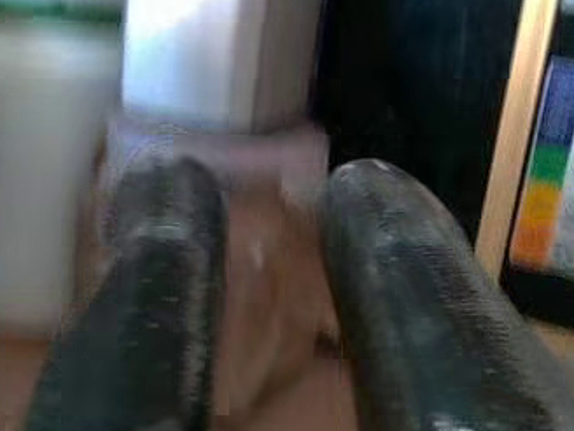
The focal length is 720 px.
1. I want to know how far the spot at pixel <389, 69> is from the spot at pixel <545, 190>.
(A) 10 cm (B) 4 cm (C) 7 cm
A
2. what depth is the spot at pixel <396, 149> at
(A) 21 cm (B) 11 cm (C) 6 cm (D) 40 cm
D
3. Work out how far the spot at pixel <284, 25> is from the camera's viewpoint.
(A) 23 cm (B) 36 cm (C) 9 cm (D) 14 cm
B
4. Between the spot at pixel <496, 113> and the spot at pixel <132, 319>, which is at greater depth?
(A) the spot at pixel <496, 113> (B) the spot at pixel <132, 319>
A
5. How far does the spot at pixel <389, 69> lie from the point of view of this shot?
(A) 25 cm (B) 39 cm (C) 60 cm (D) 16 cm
B
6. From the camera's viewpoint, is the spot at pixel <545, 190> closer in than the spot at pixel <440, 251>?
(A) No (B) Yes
A
